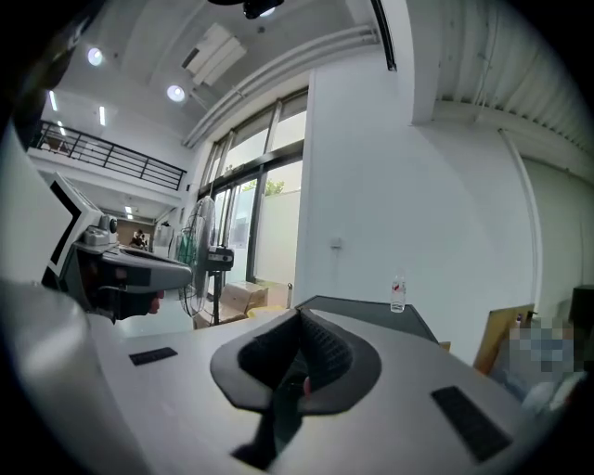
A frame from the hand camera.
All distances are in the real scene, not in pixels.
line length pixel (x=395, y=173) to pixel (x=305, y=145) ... 110 centimeters
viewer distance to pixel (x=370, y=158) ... 115 centimeters
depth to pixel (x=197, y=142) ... 349 centimeters
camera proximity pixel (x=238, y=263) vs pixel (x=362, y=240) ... pixel (x=362, y=240)
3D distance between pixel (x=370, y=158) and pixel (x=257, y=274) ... 206 centimeters
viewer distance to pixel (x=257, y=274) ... 204 centimeters
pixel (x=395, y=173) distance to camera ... 102 centimeters
